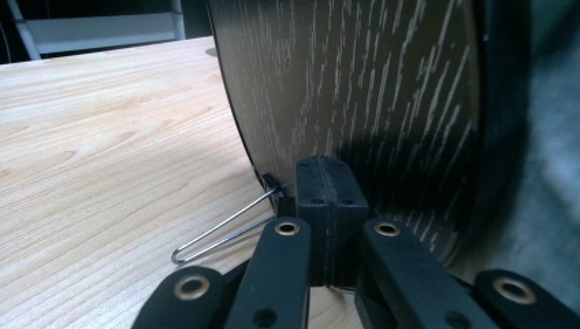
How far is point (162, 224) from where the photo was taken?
19.5cm

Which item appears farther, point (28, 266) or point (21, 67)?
point (21, 67)

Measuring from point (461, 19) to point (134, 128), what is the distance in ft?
0.94

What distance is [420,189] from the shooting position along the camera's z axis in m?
0.08

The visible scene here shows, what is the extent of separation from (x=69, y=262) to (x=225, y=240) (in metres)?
0.09

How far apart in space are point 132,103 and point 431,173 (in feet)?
1.07

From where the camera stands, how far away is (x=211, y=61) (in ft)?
1.46

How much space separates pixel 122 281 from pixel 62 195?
91mm

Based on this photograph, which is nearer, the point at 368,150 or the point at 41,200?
the point at 368,150

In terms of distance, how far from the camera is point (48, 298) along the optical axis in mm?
150

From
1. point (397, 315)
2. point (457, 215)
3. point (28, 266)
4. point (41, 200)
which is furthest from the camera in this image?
point (41, 200)

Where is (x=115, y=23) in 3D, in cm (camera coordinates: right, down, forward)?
(-91.7, -73.9, 154.4)

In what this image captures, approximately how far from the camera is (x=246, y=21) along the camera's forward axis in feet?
0.49

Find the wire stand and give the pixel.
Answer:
(219,229)

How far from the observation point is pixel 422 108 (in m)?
0.08

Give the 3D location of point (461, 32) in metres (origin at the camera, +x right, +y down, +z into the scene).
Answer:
(0.037, -0.029, 0.064)

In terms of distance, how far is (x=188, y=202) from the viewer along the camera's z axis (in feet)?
0.70

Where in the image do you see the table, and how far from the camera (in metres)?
(89, 137), 0.261 metres

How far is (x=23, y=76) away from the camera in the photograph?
0.34m
